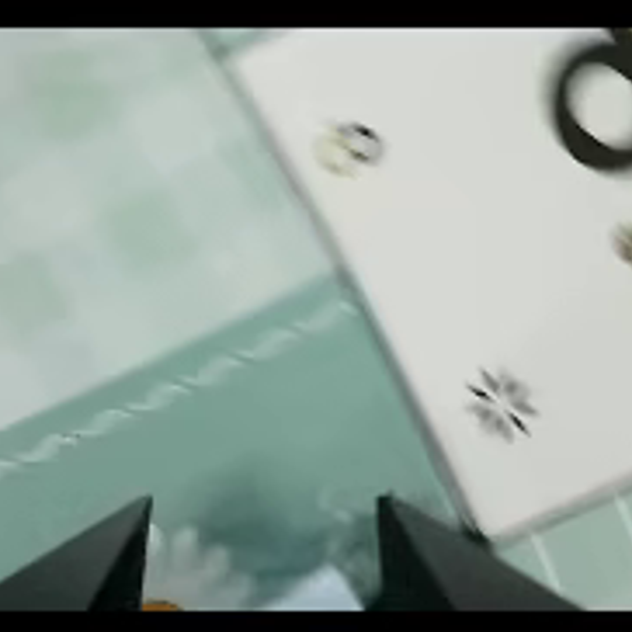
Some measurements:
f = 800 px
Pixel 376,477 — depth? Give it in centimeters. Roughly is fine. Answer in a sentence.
In camera coordinates, pixel 376,477 has a depth of 44cm.
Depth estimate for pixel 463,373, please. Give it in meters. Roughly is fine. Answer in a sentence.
Pixel 463,373 lies at roughly 0.45m from the camera.
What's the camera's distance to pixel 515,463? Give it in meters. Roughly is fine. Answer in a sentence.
Pixel 515,463 sits 0.45m from the camera.
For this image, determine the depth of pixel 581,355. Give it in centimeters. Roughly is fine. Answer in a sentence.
From the lens, pixel 581,355 is about 46cm away.
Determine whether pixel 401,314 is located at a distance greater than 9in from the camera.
Yes.
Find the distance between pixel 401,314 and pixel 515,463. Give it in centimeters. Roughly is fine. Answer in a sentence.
The direct distance between pixel 401,314 and pixel 515,463 works out to 10cm.
